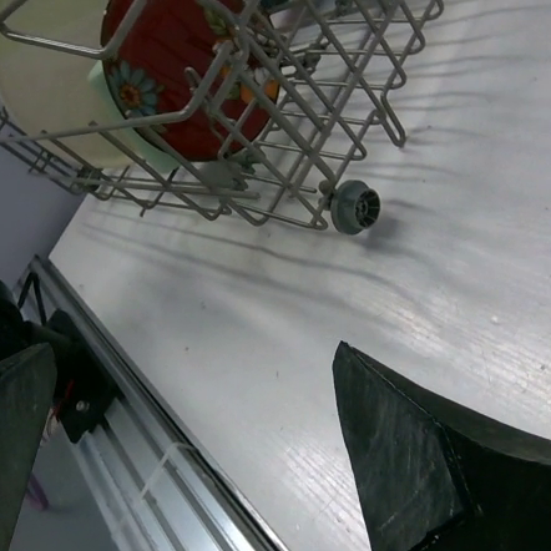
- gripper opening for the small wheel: 35 millimetres
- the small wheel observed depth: 312 millimetres
